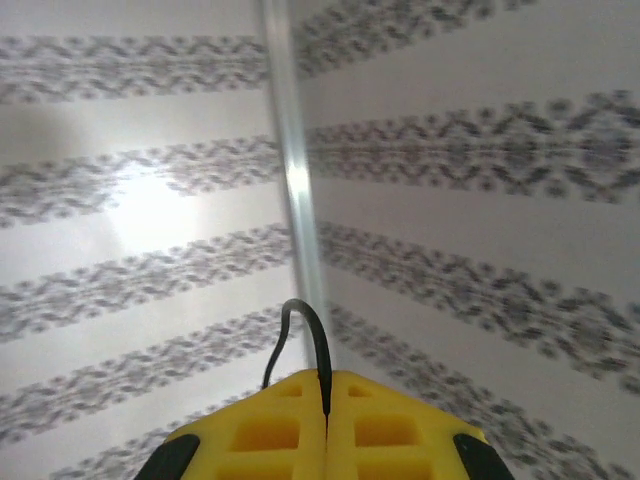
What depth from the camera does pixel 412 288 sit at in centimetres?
45.2

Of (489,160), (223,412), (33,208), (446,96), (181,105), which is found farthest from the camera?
(181,105)

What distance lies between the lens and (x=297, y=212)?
1.972 ft

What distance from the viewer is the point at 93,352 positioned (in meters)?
0.521

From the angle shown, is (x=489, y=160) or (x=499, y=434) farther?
(x=499, y=434)

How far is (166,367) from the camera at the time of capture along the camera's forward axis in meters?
0.575

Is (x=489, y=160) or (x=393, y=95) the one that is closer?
(x=489, y=160)

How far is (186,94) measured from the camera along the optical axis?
52.0cm

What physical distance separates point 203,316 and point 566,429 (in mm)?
465

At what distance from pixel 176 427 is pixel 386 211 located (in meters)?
0.458

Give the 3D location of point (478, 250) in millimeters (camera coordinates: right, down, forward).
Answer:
(144, 6, 356)

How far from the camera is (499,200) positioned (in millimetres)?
325

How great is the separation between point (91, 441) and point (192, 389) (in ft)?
0.475

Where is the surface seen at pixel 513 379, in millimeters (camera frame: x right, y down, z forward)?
(177, 124, 357)

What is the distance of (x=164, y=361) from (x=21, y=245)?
23.9cm

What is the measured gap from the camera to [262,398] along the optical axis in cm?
7.7

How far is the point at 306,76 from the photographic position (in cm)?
53.2

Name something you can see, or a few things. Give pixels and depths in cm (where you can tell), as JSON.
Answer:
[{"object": "corner post", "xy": [289, 150], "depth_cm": 57.5}, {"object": "thin black cable", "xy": [322, 350]}]
